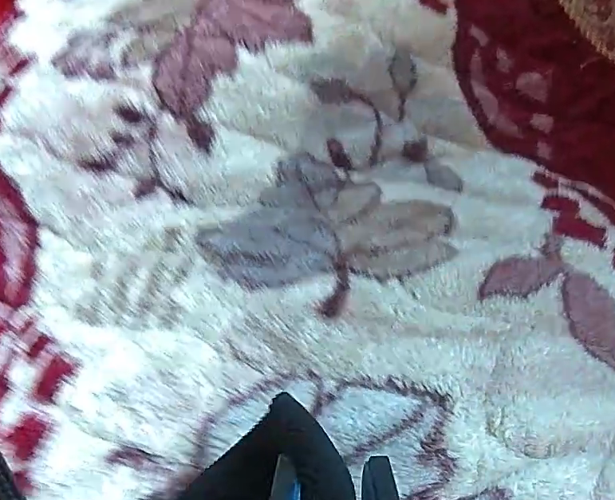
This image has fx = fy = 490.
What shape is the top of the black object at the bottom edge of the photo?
A rounded point
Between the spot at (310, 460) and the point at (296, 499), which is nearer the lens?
point at (296, 499)
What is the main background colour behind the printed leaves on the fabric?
Cream or off-white
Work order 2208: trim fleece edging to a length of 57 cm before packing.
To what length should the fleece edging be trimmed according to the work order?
The fleece edging should be trimmed to 57 cm.
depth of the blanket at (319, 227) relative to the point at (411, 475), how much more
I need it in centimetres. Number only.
11.3
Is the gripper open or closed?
I can't tell, because the gripper's jaws aren't clearly visible in the photo.
